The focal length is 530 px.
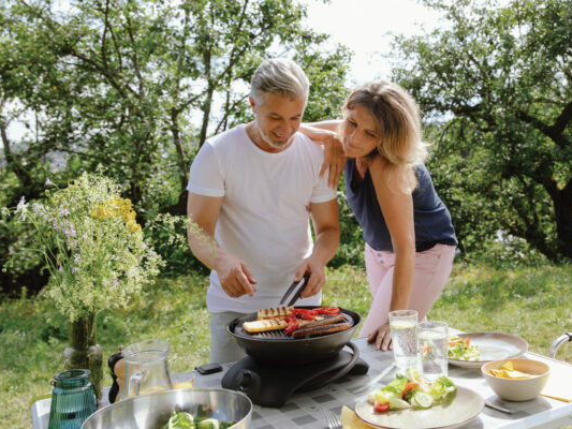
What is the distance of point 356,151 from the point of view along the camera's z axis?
6.78 ft

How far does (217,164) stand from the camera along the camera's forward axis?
2.15 m

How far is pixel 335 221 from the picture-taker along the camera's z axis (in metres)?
2.34

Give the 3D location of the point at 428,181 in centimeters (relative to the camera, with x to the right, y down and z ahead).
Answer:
(63, -14, 235)

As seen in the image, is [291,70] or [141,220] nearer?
[291,70]

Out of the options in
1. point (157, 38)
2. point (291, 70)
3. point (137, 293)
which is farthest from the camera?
point (157, 38)

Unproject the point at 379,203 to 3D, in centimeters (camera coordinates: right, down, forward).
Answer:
(36, -4, 206)

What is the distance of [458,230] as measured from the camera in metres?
9.41

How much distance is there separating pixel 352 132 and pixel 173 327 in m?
3.52

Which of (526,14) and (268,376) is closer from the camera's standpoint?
(268,376)

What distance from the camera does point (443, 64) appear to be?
902cm

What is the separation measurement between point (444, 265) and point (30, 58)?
569cm

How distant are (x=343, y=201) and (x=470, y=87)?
339cm

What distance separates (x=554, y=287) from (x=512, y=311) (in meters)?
0.95

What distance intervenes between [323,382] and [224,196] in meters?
0.99

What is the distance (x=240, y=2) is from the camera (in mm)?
6744

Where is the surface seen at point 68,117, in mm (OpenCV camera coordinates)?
(-2628, -1172, 6466)

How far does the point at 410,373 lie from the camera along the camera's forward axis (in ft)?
4.87

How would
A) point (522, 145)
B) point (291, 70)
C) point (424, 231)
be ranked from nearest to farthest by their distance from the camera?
point (291, 70) < point (424, 231) < point (522, 145)

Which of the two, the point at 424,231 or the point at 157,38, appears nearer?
the point at 424,231

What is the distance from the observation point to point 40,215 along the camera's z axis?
1351 millimetres

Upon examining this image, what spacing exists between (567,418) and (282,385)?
73 cm

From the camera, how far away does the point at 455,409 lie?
52.6 inches
